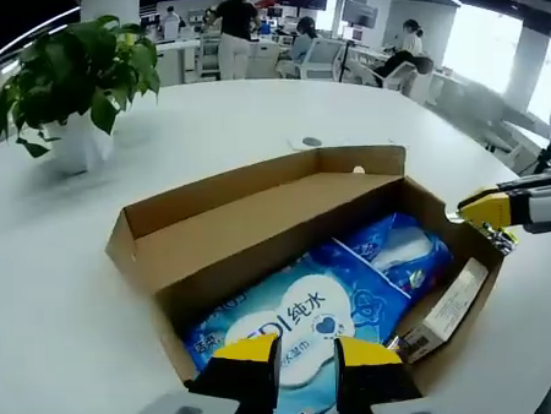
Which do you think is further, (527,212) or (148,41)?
(148,41)

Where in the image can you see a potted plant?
[76,82]

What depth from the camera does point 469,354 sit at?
18.5 centimetres

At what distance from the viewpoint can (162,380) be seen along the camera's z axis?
174 mm

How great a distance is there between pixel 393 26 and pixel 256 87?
5.371 metres

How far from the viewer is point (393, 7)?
3.914m

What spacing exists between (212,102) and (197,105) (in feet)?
0.164

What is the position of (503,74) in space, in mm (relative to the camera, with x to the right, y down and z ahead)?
(3508, -2215, 2456)

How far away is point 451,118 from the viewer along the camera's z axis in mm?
3388

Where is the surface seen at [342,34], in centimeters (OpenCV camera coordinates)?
(81.6, -233.8, 283.4)

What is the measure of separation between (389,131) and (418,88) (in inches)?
131.42

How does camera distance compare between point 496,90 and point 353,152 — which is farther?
point 496,90

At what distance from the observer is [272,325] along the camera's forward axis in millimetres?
184

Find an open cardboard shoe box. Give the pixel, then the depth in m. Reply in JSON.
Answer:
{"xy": [225, 219], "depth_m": 0.259}

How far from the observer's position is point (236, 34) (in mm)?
2134

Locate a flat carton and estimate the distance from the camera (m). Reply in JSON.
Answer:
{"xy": [443, 310], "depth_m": 0.167}

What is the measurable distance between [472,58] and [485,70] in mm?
344

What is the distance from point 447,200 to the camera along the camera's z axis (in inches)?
15.74

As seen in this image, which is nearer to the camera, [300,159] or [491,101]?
[300,159]

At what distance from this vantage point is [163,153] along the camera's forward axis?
0.458 meters
